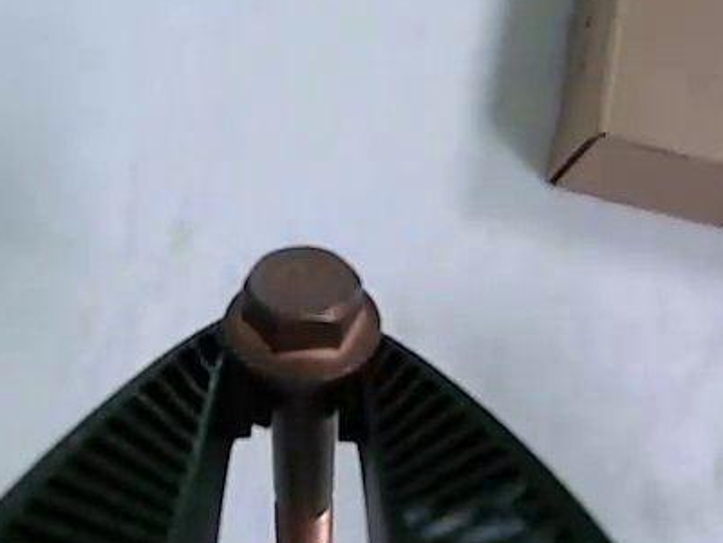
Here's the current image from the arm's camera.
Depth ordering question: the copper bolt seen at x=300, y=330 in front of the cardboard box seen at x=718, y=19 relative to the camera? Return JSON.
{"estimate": true}
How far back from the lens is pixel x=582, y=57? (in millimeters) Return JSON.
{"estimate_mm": 322}
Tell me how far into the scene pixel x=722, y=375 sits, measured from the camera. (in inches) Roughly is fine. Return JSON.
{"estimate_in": 13}
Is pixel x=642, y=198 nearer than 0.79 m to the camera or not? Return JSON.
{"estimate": true}
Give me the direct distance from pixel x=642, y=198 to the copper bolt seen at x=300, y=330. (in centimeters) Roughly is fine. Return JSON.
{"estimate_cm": 24}
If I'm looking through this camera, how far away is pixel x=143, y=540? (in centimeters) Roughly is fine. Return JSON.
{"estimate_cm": 9}
